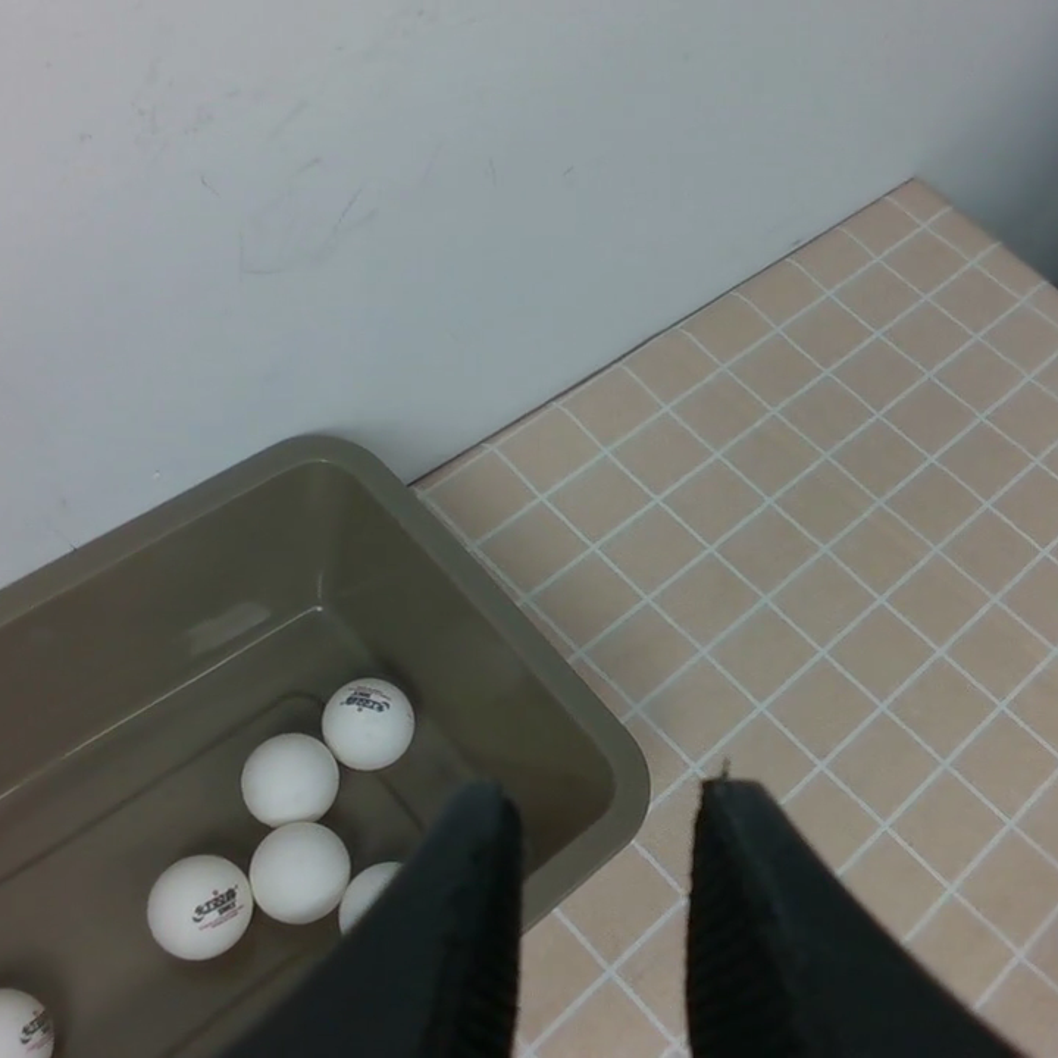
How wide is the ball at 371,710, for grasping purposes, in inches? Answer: 1.5 in
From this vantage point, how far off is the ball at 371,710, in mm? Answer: 569 mm
